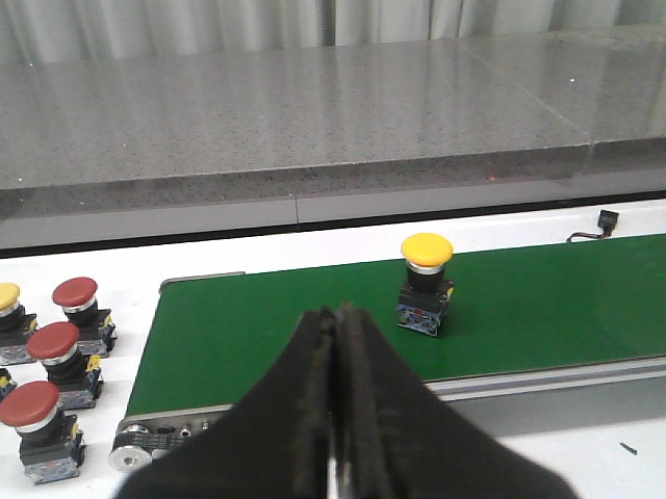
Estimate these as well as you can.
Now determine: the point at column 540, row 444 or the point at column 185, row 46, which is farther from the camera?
The point at column 185, row 46.
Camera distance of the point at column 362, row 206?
669 mm.
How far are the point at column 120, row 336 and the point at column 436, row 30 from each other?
992 mm.
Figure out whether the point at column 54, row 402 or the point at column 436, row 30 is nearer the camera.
The point at column 54, row 402.
